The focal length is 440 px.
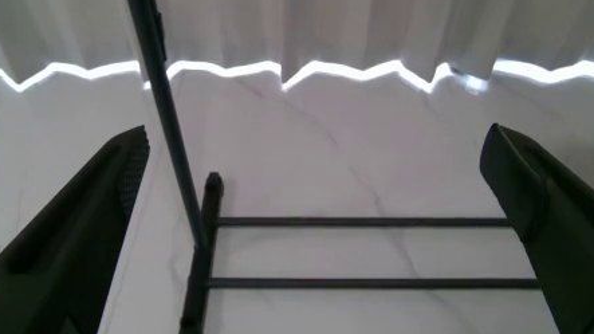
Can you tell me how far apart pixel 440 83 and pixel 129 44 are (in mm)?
913

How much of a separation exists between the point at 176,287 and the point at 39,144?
58.9 centimetres

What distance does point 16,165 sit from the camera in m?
1.05

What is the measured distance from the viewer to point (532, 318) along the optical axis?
0.81 metres

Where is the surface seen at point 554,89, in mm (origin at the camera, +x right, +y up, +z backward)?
(761, 231, -1295)

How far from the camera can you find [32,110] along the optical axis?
3.905 feet

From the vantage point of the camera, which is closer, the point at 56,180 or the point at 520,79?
the point at 56,180

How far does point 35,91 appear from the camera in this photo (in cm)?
124.7

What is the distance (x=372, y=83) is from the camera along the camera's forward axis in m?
1.29

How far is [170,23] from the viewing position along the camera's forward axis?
1.20m

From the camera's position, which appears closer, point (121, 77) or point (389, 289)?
point (389, 289)

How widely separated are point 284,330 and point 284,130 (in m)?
0.53

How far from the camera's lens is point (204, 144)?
111.1 centimetres

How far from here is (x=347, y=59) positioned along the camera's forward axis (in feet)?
4.23

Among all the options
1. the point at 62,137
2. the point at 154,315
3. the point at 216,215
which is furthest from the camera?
the point at 62,137

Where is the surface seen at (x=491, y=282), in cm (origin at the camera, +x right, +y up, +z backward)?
(37.3, -22.1, -85.2)

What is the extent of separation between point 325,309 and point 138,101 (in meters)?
0.79

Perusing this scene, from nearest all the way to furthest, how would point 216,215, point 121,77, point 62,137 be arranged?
point 216,215 → point 62,137 → point 121,77

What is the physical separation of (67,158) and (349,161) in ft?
2.31

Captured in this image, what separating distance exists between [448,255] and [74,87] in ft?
3.66

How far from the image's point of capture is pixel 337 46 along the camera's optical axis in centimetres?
126.7

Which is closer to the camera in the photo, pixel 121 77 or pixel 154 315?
pixel 154 315

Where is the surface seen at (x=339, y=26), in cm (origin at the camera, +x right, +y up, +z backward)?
(12.2, 40.0, -122.2)
